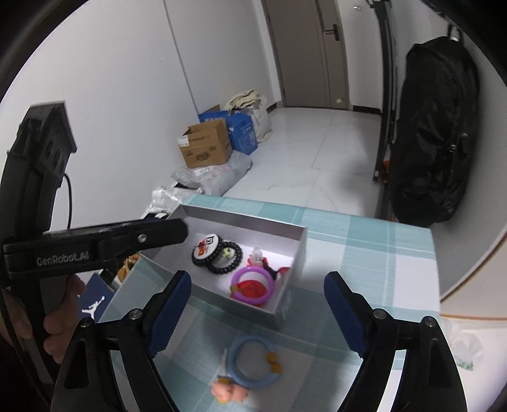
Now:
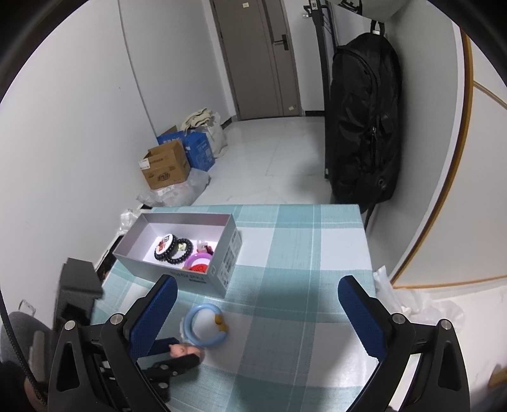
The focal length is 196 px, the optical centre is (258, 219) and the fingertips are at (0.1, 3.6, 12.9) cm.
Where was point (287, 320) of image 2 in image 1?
[352, 365]
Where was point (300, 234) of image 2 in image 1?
[373, 257]
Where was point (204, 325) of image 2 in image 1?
[253, 361]
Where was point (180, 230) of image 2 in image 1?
[228, 231]
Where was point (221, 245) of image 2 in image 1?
[293, 270]
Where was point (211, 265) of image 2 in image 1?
[280, 296]
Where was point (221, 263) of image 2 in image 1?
[287, 292]
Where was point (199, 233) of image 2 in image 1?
[253, 239]
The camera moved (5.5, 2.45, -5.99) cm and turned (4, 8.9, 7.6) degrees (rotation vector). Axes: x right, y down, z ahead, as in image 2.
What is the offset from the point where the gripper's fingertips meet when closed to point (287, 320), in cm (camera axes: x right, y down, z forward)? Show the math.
In image 1: (352, 365)
Lens distortion: too large to triangulate
Depth: about 19.8 cm
Right of the camera: about 3.3 cm
Down from the camera: about 11.4 cm
From the fingertips = (right, down, depth) - fingertips = (3.3, 11.4, 19.8) - (0.1, 3.6, 12.9) = (3.2, 7.8, 6.9) cm
If I closed now, would that point be between the fingertips? no
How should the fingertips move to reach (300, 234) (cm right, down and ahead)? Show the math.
In image 1: (373, 257)
Lens distortion: too large to triangulate
Depth: about 29.0 cm
Right of the camera = (x - centre x) * depth / focal length = (300 - 258) * 29.0 / 196 = 6.2 cm
Down from the camera = (y - centre y) * depth / focal length = (234 - 219) * 29.0 / 196 = 2.2 cm
From the fingertips = (right, down, depth) - fingertips = (6.2, 2.2, 29.0) - (0.1, 3.6, 12.9) = (6.1, -1.4, 16.1) cm
If I closed now, would that point be between the fingertips? no
